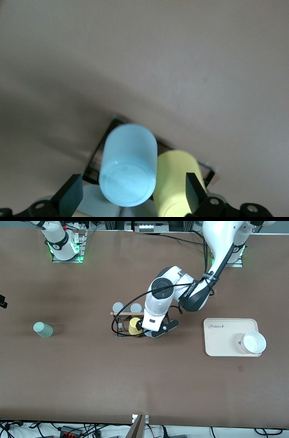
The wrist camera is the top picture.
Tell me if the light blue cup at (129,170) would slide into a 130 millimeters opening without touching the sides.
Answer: Yep
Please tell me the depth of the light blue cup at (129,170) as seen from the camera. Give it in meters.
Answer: The light blue cup at (129,170) sits about 0.18 meters away.
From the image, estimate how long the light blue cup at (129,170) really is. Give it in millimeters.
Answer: I make the light blue cup at (129,170) about 101 millimeters.
